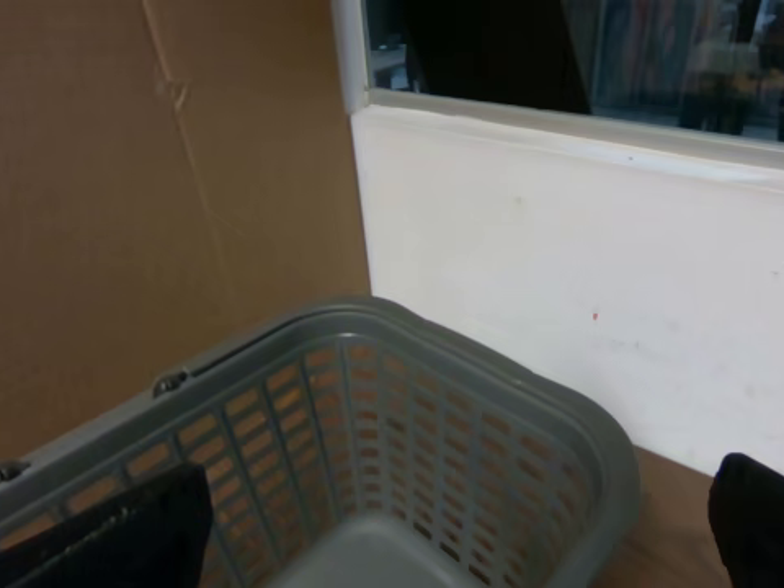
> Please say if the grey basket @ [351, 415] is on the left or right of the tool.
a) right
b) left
b
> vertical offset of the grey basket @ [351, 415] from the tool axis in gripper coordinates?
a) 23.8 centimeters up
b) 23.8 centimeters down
b
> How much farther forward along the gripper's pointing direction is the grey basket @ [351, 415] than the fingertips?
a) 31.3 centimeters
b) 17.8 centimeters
a
